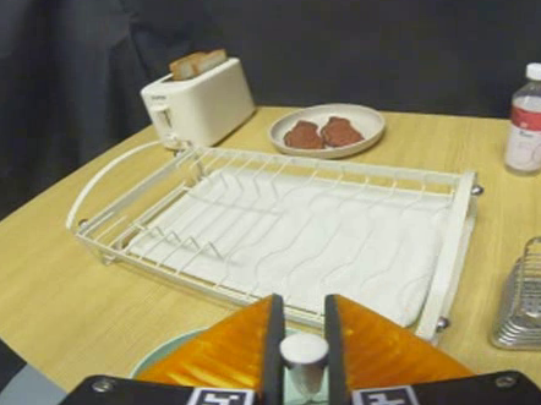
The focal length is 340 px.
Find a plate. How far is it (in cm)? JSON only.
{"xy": [360, 115], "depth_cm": 67.8}
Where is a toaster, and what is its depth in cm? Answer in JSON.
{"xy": [202, 107], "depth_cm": 67.8}
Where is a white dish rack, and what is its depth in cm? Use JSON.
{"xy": [246, 223], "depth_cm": 48.5}
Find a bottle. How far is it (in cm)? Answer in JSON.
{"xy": [534, 107], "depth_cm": 37.4}
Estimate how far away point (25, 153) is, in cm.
83.3
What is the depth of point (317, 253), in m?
0.410
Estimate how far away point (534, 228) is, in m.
0.345
